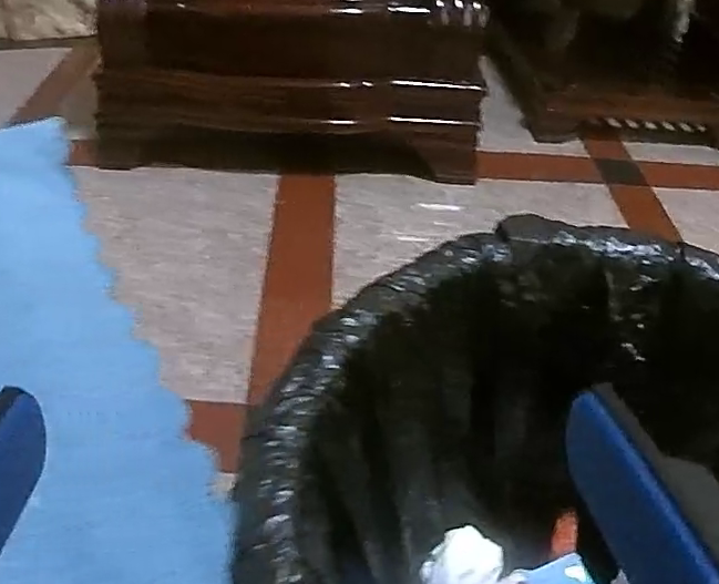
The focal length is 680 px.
farther from camera: the surface at x=562, y=242 than the surface at x=597, y=141?
(1) No
(2) Yes
Answer:
(1) No
I need to know if the surface at x=623, y=200 is closer than 80 cm to the camera.
(1) Yes
(2) No
Answer:
(2) No
How much distance separates the camera from the black bag at pixel x=525, y=253?
(1) 20 cm
(2) 36 cm
Answer:
(2) 36 cm
How far from the camera would you say the surface at x=583, y=255 is?
(1) 37 cm
(2) 182 cm
(3) 107 cm
(4) 63 cm
Answer:
(1) 37 cm
is the camera less than 260 cm away from the surface at x=575, y=173
(1) No
(2) Yes
Answer:
(2) Yes
Which is at less depth: the surface at x=628, y=360 or the surface at x=684, y=8?
(1) the surface at x=628, y=360
(2) the surface at x=684, y=8
Answer:
(1) the surface at x=628, y=360
